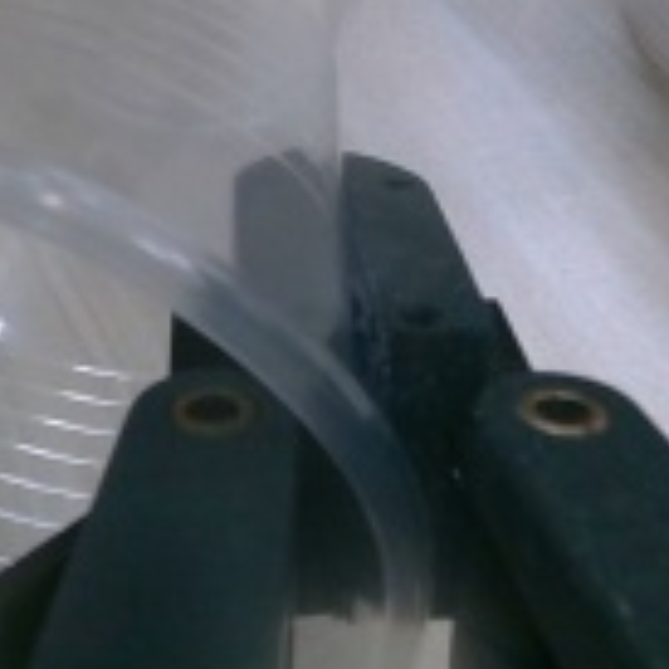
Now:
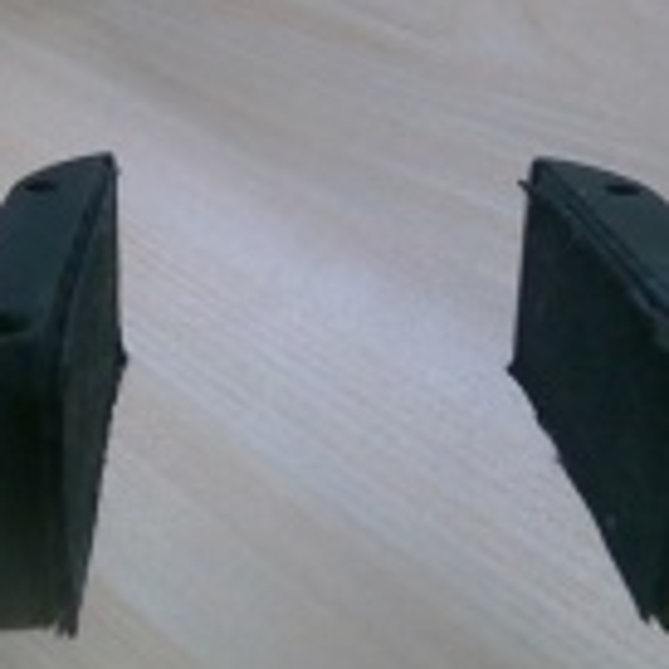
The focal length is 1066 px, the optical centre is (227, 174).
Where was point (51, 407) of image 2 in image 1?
on the gripper
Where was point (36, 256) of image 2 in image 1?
on the gripper
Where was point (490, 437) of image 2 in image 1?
out of view
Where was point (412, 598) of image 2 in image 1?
out of view
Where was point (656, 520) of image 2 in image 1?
on the gripper
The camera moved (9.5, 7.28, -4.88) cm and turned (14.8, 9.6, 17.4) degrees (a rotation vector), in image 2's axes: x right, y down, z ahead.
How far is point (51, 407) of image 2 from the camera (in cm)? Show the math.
Match in image 1: it moves with the camera, so can't triangulate
Depth by eye: about 7.3 cm
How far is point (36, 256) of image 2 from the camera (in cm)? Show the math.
Match in image 1: it moves with the camera, so can't triangulate
Depth by eye: about 8.5 cm
